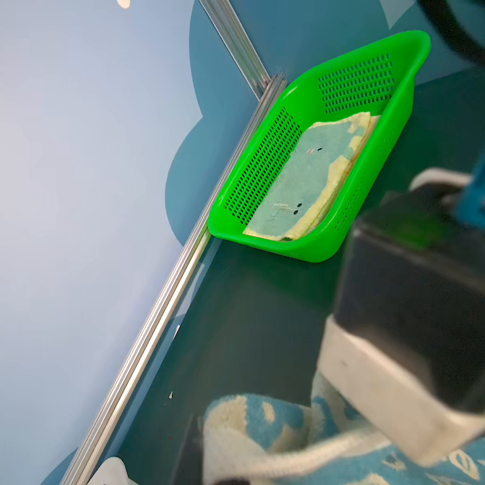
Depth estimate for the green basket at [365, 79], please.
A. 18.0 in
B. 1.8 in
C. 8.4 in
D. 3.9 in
A
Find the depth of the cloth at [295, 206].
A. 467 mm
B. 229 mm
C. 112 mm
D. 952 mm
A
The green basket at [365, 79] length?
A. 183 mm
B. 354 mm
B
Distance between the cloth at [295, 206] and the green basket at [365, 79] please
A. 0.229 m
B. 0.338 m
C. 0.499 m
A
